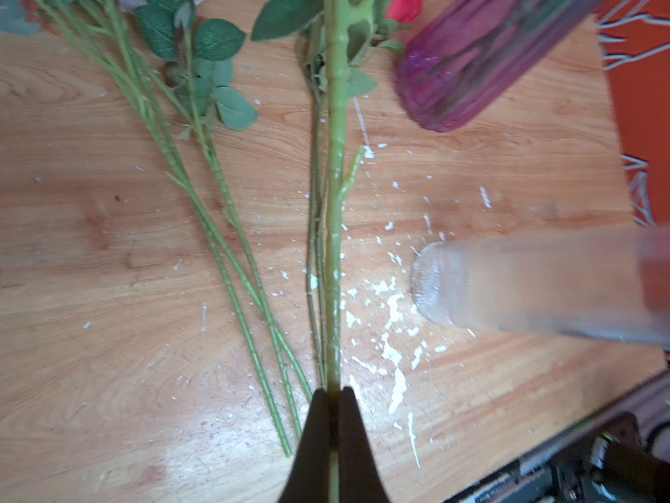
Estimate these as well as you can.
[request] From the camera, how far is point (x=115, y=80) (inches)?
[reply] 8.0
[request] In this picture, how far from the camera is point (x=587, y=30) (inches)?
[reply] 20.3
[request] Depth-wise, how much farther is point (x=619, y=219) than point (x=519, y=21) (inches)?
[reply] 10.9
